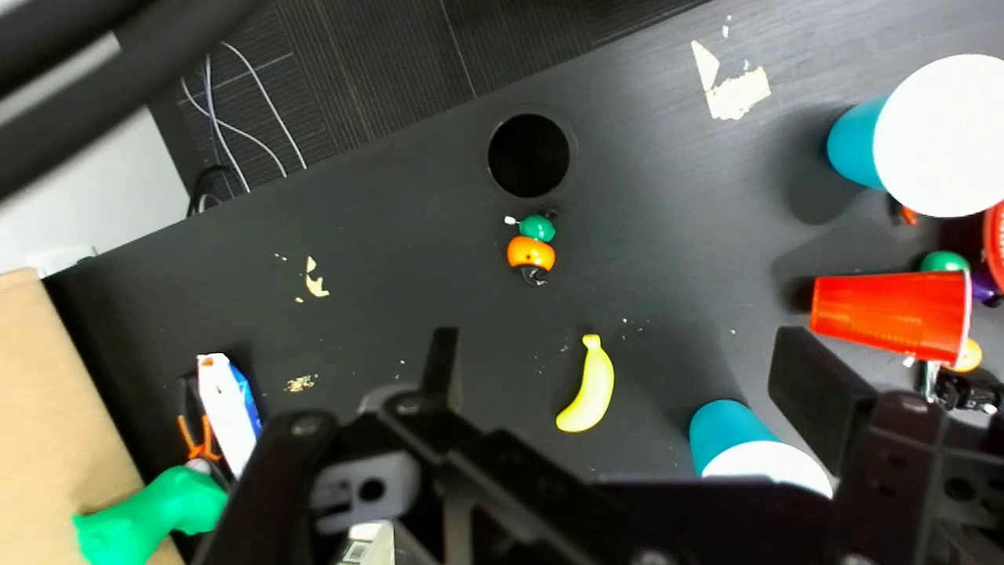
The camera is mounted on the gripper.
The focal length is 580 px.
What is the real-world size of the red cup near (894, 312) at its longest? 11.6 centimeters
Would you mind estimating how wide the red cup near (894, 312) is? 5.7 centimeters
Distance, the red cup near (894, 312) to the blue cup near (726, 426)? 15.1 centimeters
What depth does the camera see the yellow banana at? 54.0 centimeters
